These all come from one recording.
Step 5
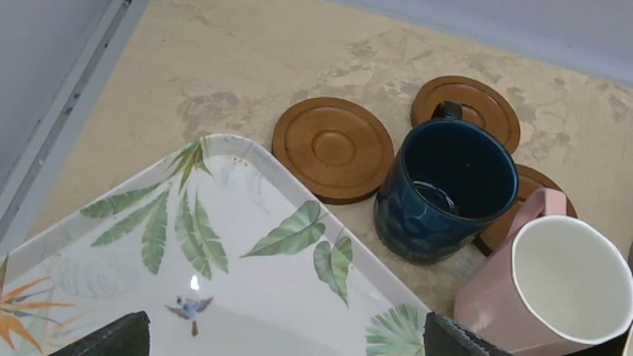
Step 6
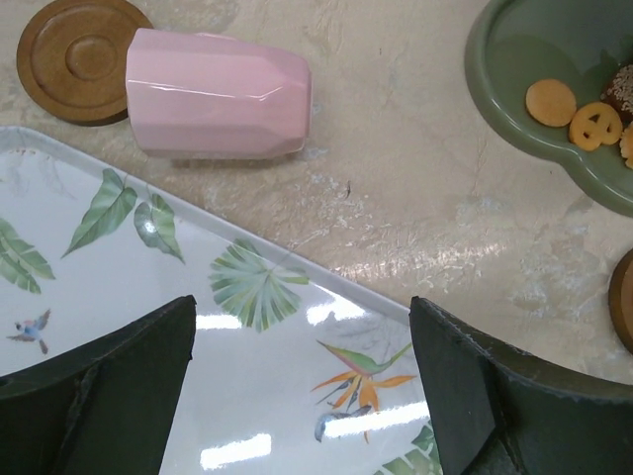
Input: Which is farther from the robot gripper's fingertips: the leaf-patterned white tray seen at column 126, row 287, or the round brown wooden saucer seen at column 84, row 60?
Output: the round brown wooden saucer
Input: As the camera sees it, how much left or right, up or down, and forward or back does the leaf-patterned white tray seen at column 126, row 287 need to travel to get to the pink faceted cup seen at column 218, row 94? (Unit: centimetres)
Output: 8.1 cm right; 12.3 cm up; 4.9 cm back
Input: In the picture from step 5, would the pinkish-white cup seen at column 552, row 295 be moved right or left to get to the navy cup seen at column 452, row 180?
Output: left
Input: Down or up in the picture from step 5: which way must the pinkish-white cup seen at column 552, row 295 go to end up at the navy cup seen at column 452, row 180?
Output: up
